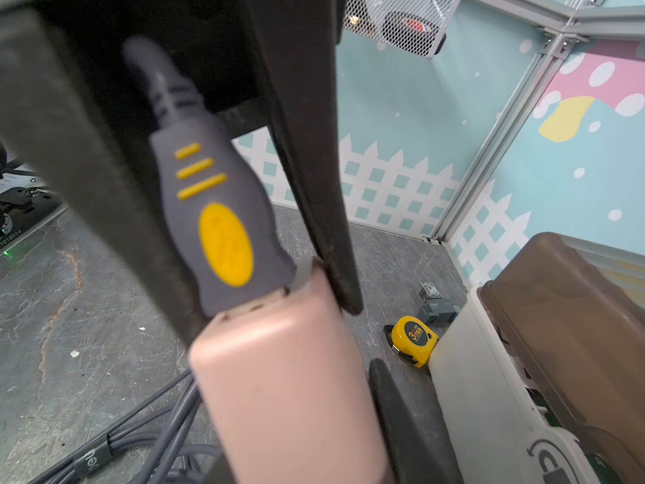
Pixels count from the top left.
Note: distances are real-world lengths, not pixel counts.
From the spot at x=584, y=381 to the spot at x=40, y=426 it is 0.43 m.
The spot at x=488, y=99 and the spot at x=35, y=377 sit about 0.76 m from each other.
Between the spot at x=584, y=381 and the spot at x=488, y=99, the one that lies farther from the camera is the spot at x=488, y=99.
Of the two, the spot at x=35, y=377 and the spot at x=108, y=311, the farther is the spot at x=108, y=311.
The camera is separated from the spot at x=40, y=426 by 0.23 m.
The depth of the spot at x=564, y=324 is 0.21 m.
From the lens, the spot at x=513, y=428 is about 0.23 m away.
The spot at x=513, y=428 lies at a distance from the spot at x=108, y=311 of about 0.42 m.
